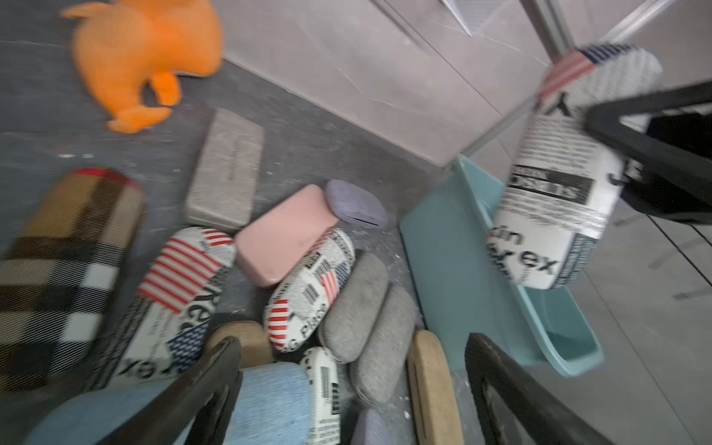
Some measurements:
> I need the brown plaid case at column 60, row 267 at the teal storage box at column 535, row 322. Do I move it left or right in the picture?
[A] left
[B] right
[B]
> Is the teal storage box at column 535, row 322 at a larger or smaller distance from the camera than the brown plaid case at column 60, row 267? Pick farther or closer.
[A] farther
[B] closer
[A]
